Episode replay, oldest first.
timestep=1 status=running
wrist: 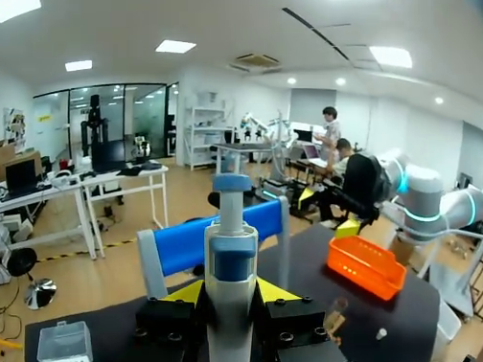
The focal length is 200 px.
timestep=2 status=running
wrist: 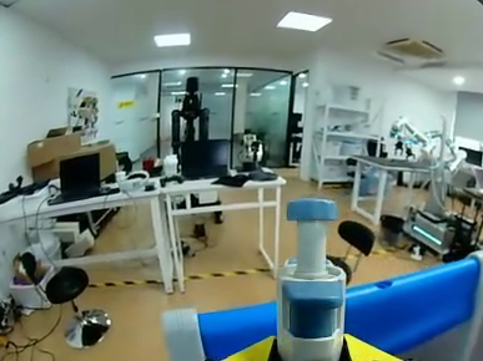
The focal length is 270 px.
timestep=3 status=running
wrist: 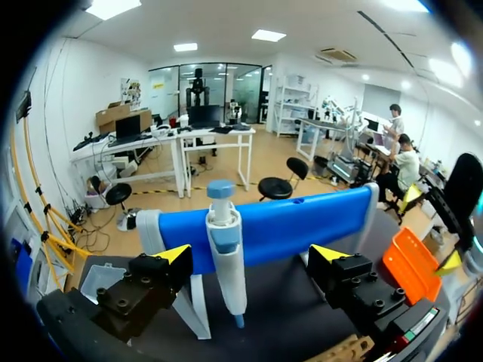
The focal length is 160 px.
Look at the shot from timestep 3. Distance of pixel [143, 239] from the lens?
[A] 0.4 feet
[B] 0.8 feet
A
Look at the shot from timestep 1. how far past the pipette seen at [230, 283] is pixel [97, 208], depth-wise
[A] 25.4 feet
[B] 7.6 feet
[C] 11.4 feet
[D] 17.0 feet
B
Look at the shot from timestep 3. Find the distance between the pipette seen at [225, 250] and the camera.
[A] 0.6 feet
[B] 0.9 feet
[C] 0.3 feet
C
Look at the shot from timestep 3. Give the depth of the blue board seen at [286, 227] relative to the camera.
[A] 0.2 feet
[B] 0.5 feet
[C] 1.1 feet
B
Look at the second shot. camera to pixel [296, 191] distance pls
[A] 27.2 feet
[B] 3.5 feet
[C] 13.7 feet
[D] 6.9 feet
C
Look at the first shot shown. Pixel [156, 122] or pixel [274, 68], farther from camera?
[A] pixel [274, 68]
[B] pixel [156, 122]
B
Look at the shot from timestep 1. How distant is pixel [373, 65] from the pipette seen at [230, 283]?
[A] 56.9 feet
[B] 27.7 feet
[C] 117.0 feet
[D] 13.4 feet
D
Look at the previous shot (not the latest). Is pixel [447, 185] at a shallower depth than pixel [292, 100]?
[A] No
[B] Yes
B
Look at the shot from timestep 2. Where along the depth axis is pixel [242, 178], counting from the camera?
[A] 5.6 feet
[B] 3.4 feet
A
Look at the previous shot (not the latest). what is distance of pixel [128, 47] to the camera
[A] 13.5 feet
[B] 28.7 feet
A
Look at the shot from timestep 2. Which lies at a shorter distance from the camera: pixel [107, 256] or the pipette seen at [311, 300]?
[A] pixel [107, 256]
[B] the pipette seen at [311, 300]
B
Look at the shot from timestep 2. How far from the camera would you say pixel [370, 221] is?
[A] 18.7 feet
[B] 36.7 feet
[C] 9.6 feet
C
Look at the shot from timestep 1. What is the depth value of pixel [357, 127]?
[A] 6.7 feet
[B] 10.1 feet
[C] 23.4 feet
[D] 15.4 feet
D
